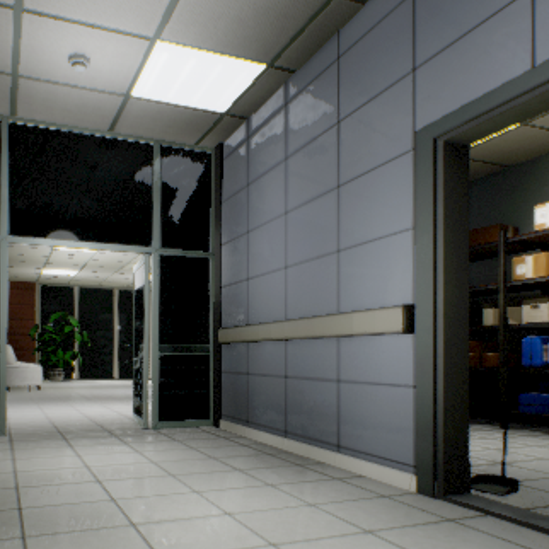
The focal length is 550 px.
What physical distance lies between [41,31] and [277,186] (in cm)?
227

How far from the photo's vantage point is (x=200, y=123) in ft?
19.7

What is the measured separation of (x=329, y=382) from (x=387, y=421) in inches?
28.2

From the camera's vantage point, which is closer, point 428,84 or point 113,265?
point 428,84

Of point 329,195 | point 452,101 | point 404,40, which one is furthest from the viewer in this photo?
point 329,195

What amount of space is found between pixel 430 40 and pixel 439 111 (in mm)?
461

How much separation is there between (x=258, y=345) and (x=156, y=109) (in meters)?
2.57

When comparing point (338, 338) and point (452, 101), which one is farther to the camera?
point (338, 338)

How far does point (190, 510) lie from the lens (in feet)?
8.91

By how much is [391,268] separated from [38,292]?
16339mm

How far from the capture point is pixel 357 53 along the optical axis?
14.0 feet

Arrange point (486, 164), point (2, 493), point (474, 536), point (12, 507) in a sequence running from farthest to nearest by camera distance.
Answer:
point (486, 164), point (2, 493), point (12, 507), point (474, 536)

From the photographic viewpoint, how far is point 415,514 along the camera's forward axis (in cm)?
279

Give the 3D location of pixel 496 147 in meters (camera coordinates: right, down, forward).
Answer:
(2.56, -1.42, 6.98)

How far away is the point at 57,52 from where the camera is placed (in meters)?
4.58

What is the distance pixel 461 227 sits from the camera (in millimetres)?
3380

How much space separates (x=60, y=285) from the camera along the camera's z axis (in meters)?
17.9

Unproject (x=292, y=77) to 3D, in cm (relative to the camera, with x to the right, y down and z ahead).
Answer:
(12, -168, 513)

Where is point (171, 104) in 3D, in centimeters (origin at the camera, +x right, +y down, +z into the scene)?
(-105, -163, 560)

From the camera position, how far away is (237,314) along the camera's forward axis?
5839mm

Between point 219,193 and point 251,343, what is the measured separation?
195 centimetres

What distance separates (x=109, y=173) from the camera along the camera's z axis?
6.10 metres
